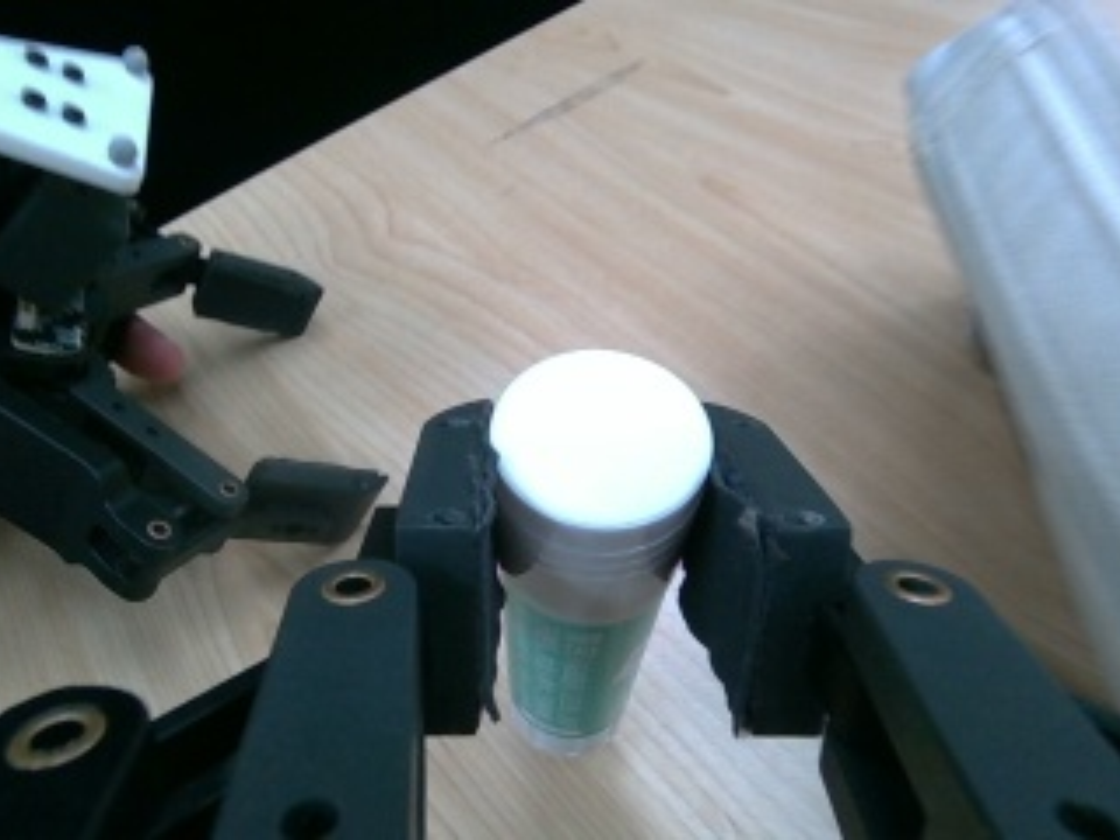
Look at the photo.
Width of the white round cap please.
0.026 m.

Camera-to-green label range?
0.114 m.

